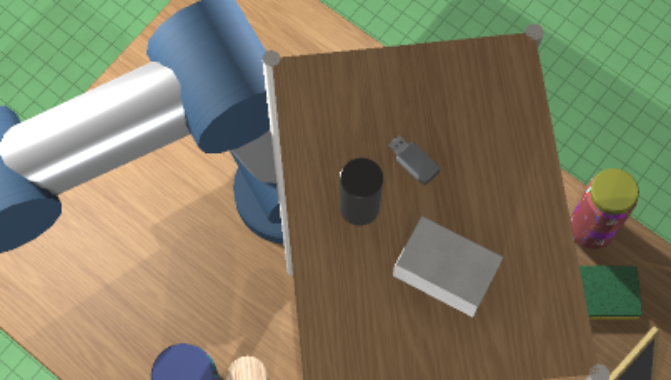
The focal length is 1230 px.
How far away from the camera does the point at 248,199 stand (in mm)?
1643

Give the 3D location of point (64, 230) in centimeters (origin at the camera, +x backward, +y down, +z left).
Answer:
(-166.4, 5.6, 36.9)

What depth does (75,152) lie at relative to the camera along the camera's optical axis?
4.054ft

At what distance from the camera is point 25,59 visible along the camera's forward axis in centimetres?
263.9

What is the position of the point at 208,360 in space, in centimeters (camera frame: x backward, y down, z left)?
(-149.6, 20.7, 15.4)

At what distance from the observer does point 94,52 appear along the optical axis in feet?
8.68

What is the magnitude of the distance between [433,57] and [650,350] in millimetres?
565

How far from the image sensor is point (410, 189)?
101.0 centimetres

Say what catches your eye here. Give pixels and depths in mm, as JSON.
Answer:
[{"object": "plug", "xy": [415, 160], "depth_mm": 1007}]

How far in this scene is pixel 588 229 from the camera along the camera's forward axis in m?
1.59

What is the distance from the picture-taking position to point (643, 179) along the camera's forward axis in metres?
2.55

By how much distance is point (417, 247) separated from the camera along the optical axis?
96.1cm
